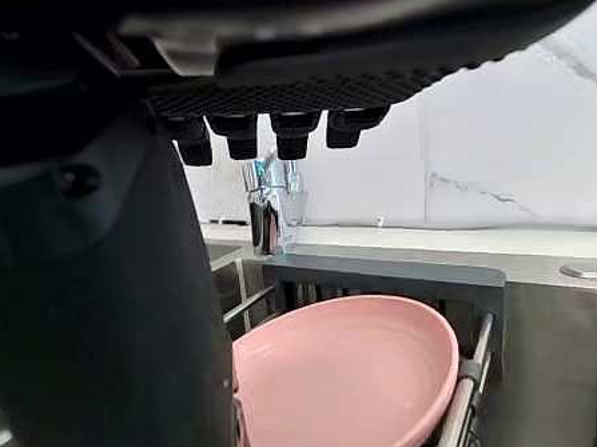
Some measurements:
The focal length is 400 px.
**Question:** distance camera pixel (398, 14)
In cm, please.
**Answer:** 5.1 centimeters from the camera.

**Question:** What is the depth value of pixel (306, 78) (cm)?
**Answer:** Somewhere near 6.3 centimeters.

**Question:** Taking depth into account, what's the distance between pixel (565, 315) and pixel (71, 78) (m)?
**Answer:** Estimated: 0.338 meters.

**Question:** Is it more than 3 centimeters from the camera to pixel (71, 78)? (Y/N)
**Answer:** Y

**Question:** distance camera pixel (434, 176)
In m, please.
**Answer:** Roughly 0.470 meters.

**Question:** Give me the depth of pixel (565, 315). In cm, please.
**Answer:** It's 29.8 centimeters away.

